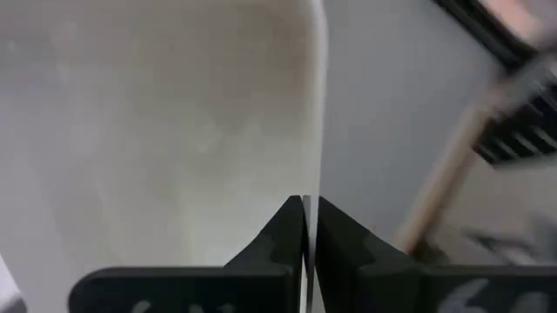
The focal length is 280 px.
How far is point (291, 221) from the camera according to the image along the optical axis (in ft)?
0.27

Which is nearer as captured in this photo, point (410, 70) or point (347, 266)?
point (347, 266)

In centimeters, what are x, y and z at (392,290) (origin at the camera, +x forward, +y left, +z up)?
(4.5, -1.8, -2.1)

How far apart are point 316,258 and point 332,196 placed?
33.3 cm

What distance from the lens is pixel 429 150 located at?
19.05 inches

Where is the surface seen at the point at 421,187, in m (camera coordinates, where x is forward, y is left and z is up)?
(0.465, -0.233, -0.047)

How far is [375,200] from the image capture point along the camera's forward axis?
436mm

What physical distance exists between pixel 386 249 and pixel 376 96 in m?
0.45

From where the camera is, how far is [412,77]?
502 millimetres

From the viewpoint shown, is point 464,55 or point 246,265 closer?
point 246,265

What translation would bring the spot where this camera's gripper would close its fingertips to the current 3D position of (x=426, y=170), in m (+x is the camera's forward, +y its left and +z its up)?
(0.365, -0.236, -0.001)

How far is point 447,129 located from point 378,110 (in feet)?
0.48

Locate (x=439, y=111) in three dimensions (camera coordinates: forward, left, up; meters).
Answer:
(0.507, -0.288, 0.086)

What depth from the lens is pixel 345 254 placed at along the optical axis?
6.4 cm

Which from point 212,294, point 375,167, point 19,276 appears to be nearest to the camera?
point 212,294

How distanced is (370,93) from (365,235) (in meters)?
0.44

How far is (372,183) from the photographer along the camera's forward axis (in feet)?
1.44

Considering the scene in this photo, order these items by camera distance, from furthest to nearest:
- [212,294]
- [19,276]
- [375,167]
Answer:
1. [375,167]
2. [19,276]
3. [212,294]

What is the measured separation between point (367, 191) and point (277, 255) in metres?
0.40

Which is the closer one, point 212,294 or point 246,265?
point 212,294

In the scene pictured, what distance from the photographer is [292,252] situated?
6.3cm

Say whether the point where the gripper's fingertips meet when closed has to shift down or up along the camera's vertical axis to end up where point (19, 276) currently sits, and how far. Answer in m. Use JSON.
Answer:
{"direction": "down", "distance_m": 0.090}

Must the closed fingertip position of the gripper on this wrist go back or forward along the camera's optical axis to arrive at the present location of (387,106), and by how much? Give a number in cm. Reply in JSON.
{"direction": "forward", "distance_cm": 36.5}

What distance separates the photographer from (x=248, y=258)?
0.06 metres

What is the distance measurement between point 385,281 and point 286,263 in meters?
0.02

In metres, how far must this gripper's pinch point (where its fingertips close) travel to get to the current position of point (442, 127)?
0.49

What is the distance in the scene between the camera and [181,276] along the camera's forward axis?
3.4 centimetres
